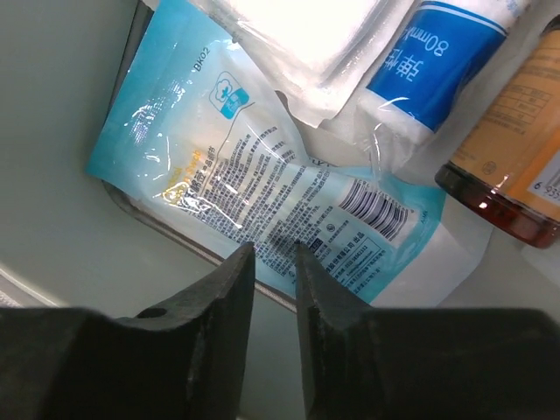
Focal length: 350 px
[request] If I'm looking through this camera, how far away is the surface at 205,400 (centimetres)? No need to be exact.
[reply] About 7 centimetres from the camera.
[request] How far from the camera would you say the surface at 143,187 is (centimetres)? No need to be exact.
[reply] Depth: 17 centimetres.
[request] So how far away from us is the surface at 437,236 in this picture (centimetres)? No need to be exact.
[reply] Depth: 14 centimetres.
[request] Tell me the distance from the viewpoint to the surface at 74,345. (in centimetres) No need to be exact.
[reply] Roughly 3 centimetres from the viewpoint.
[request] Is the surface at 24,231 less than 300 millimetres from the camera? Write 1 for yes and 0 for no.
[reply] 1
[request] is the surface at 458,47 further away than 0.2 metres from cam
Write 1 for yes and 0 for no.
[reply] 0
